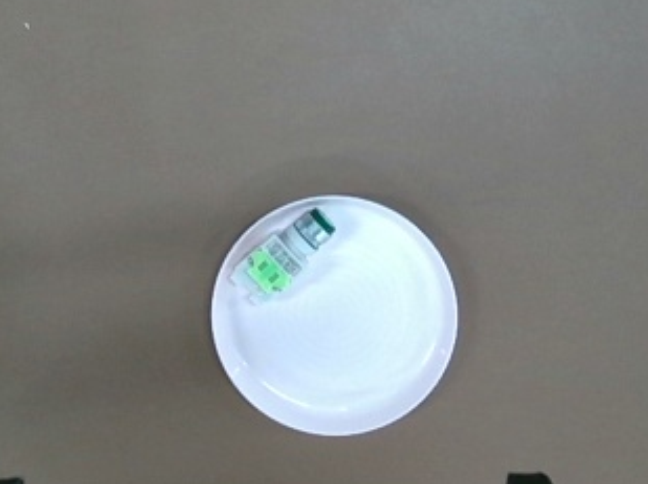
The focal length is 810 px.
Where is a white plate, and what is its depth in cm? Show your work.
Pixel: (347, 350)
Edge pixels: (212, 316), (456, 316)
Apparent size = 456 − 212 = 244 px
Physical size ≈ 18.4 cm
Distance = focal length × physical size / apparent size = 810 × 18.4 / 244 = 61.1 cm
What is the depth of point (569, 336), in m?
0.620
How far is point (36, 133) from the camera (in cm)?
62.0
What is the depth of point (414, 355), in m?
0.623
